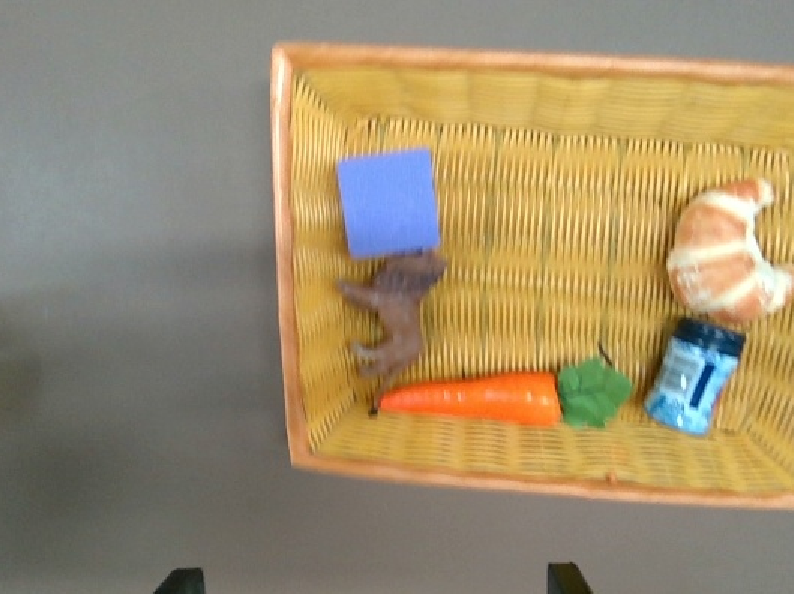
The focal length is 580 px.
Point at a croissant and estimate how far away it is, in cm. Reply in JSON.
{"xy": [719, 270], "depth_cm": 38.3}
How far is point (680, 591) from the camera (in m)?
0.497
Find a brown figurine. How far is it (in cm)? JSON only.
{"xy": [406, 278], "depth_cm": 41.3}
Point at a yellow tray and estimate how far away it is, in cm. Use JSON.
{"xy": [572, 158], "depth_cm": 41.3}
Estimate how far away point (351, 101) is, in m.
0.386
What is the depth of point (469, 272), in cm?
43.9
